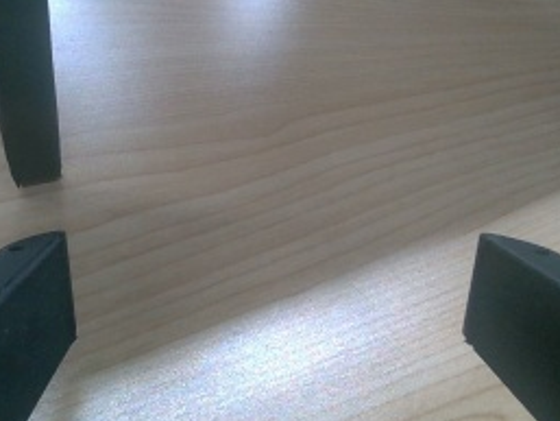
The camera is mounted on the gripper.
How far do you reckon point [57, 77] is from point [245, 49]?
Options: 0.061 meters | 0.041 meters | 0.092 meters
0.092 meters
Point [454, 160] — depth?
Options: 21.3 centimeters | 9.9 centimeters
21.3 centimeters
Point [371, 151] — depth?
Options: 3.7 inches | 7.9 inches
7.9 inches
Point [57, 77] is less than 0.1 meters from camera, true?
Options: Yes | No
No
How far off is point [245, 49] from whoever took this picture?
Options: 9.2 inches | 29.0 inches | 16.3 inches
9.2 inches
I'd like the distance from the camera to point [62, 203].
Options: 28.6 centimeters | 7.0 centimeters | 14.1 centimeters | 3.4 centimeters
14.1 centimeters
